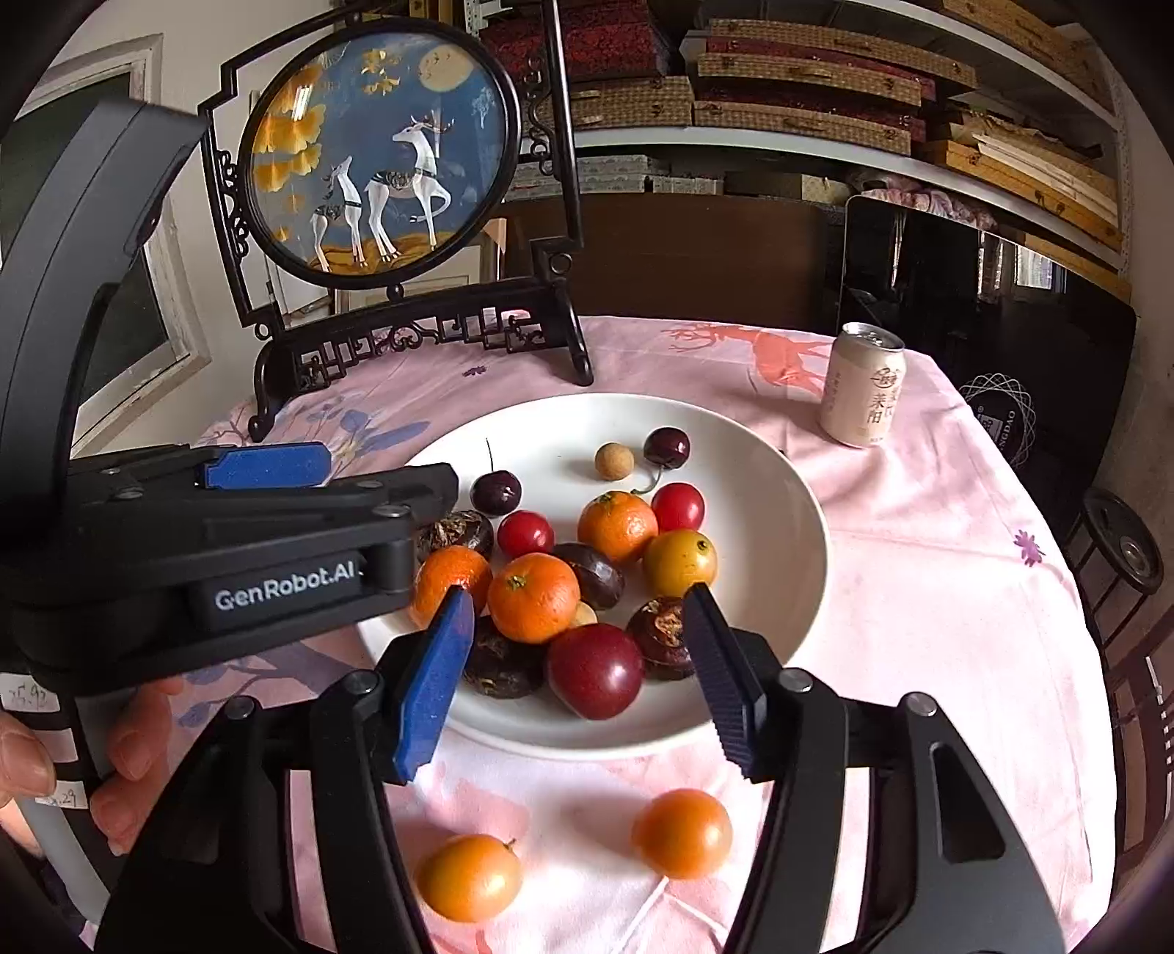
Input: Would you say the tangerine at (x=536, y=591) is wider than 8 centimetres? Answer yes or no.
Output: no
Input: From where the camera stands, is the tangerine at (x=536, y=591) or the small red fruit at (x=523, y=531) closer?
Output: tangerine
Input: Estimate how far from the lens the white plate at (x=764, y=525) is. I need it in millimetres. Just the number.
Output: 246
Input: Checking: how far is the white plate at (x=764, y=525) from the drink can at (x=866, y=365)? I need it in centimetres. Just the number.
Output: 15.5
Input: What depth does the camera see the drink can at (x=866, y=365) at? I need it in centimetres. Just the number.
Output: 27.9
